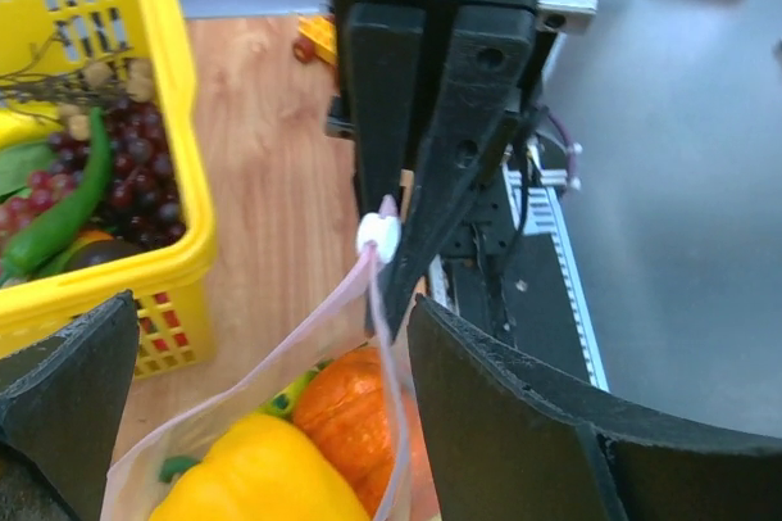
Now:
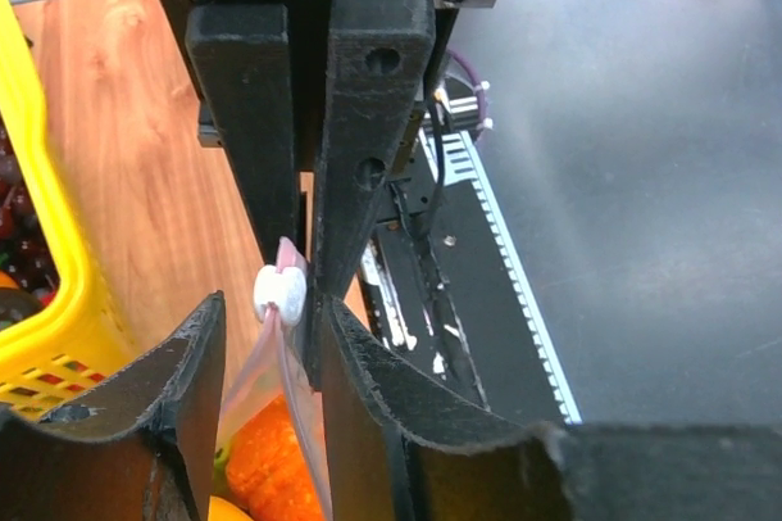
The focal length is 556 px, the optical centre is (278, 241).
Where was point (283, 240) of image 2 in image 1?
[387, 197]
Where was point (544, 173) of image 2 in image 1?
[625, 239]
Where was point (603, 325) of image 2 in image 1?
[667, 394]
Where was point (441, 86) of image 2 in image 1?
[534, 139]
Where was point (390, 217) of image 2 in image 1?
[466, 254]
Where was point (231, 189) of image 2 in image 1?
[321, 205]
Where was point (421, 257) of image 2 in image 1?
[491, 296]
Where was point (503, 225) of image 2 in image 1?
[577, 280]
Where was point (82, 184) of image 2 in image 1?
hidden
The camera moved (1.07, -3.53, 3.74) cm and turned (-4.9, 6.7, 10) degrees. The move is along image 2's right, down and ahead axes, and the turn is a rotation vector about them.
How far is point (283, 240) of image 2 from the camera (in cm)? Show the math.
Same point in image 1: (387, 197)
Lens distortion: small
Without the rotation = (387, 197) rotated by (4.9, -6.7, -10) degrees = (309, 137)
Disparity in y = 137 - 240 = -103 px
Pixels from centre = 137 - 241 = -104 px
Depth = (focal length * move down - pixels from centre * move ahead) / disparity = (556 * (-3.53) - (-104) * 3.74) / (-103) = (-1962.68 - (-388.96)) / (-103) = -1573.72 / (-103) = 15.3 cm
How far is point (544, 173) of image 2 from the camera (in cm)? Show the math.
Same point in image 1: (625, 239)
Lens distortion: small
Without the rotation = (625, 239) rotated by (4.9, -6.7, -10) degrees = (534, 141)
Disparity in y = 141 - 173 = -32 px
Pixels from centre = 141 - 241 = -100 px
Depth = (focal length * move down - pixels from centre * move ahead) / disparity = (556 * (-3.53) - (-100) * 3.74) / (-32) = (-1962.68 - (-374)) / (-32) = -1588.68 / (-32) = 49.6 cm
